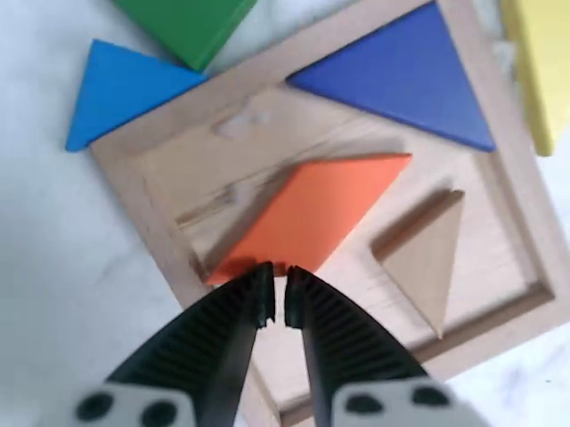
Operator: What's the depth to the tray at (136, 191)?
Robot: Roughly 4.9 in.
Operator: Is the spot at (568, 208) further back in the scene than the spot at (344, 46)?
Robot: yep
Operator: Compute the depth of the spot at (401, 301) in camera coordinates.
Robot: Somewhere near 5.5 in.
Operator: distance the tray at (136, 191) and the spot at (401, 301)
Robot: Approximately 3.7 in.
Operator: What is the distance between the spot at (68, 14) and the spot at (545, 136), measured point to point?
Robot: approx 6.0 in
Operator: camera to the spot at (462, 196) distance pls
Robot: 5.1 in or so.
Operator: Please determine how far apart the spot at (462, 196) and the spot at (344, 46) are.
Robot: Just about 2.4 in.
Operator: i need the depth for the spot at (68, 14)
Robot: Its depth is about 4.9 in.
